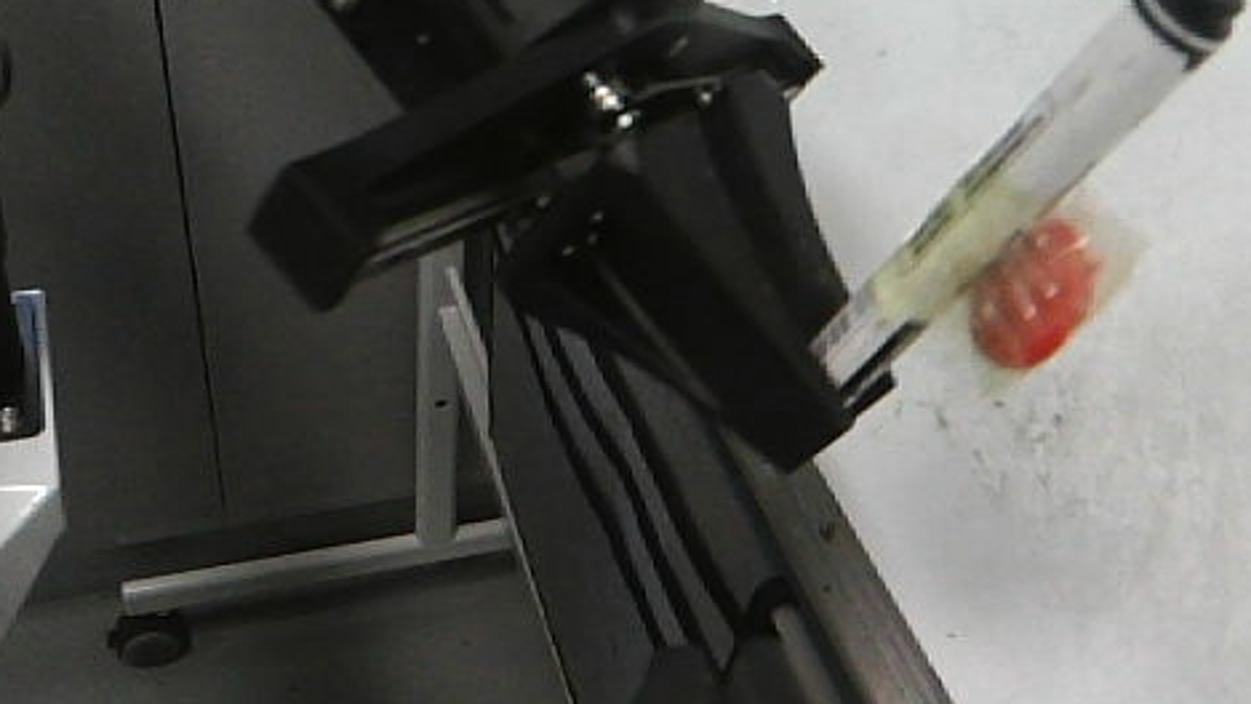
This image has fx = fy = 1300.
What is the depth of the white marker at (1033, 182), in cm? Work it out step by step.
True size ≈ 1.4 cm
Opposite edges: (995, 144), (1055, 204)
Size in pixels = √((1055 - 995)² + (204 - 144)²) = 85 px
Depth = focal length × true size / size in pixels = 1300 × 1.4 / 85 = 21.4 cm
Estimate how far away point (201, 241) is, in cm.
106.2
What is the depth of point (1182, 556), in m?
0.297
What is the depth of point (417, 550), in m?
1.378
